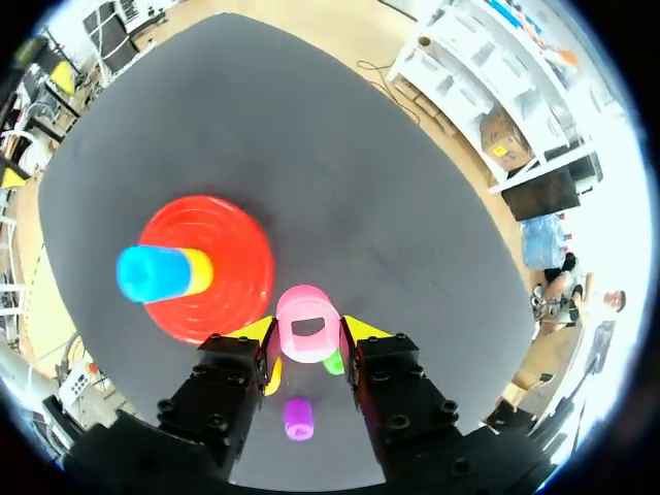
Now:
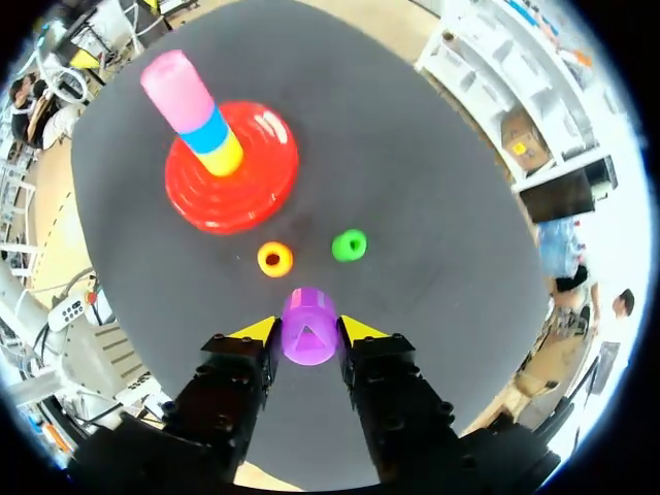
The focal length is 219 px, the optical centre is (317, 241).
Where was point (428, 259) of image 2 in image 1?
[412, 338]
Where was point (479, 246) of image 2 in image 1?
[463, 310]
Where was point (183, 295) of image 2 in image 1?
hidden
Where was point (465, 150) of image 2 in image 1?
[455, 207]
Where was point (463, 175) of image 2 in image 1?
[451, 241]
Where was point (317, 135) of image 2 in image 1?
[290, 228]
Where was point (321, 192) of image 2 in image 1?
hidden
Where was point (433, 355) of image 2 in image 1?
hidden
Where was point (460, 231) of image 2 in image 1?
[445, 302]
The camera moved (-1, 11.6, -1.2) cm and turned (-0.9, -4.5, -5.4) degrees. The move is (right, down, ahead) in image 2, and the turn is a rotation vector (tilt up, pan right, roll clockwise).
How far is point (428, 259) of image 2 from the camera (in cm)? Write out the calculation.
Match in image 1: (412, 338)
Lens distortion: too large to triangulate
Estimated depth ≈ 25.8 cm
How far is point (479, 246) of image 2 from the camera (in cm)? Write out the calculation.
Match in image 1: (463, 310)
Lens distortion: too large to triangulate
Estimated depth ≈ 26.5 cm
